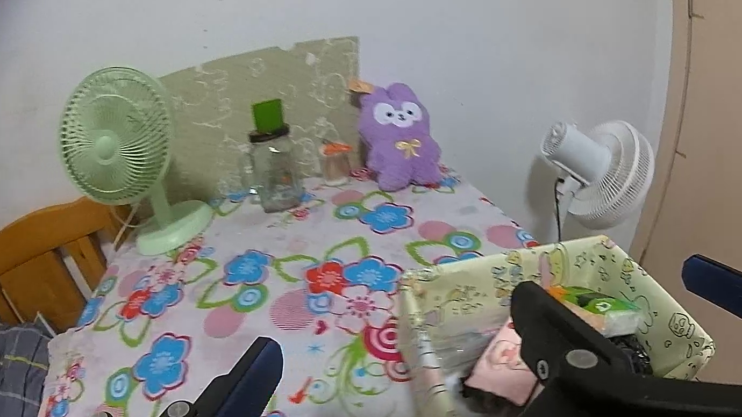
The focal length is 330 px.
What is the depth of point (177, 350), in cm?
28.2
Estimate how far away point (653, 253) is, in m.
1.071
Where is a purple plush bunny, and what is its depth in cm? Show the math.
Pixel: (394, 121)
Endpoints: (367, 144), (429, 130)
Apparent size = √((429 - 367)² + (144 - 130)²) = 64 px
Actual size ≈ 11.6 cm
Distance = focal length × actual size / apparent size = 330 × 11.6 / 64 = 59.8 cm
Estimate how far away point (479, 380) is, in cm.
19.5
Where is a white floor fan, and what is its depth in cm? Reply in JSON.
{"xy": [606, 165], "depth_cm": 67.1}
